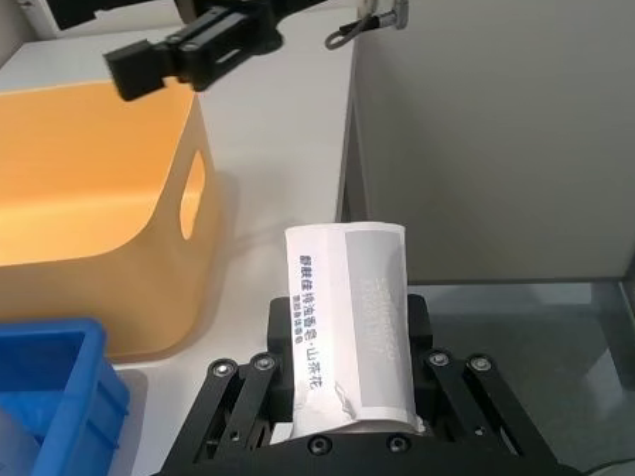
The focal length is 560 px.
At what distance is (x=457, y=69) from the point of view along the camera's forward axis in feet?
2.825

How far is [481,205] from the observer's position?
106.3 cm

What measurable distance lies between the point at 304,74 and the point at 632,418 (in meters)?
0.921

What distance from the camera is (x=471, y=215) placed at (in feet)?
3.555

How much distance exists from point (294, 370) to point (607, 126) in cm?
93.9

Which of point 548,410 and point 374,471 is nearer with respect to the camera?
point 374,471

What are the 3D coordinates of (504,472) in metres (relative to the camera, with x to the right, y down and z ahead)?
(0.037, 0.047, 0.108)

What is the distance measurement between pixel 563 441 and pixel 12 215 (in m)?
1.005

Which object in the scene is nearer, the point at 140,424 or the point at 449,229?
the point at 140,424

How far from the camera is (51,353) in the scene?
0.353 m

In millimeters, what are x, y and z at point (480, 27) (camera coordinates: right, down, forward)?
(236, -305, 808)

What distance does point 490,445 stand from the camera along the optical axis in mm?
125

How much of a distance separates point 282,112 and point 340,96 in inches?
2.63

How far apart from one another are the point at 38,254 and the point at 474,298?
103.5 centimetres

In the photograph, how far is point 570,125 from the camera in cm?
92.1

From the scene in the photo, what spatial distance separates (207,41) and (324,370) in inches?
5.52

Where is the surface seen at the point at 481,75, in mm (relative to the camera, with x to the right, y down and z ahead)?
(255, -252, 865)

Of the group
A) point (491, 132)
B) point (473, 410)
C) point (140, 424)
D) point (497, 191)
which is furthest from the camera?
point (497, 191)

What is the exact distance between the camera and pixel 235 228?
49.3 centimetres

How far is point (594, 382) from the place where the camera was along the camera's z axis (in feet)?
3.683

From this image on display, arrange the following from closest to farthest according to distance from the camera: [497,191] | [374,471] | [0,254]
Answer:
[374,471] → [0,254] → [497,191]

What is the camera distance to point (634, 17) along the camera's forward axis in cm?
79.0

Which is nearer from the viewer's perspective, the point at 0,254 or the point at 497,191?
the point at 0,254
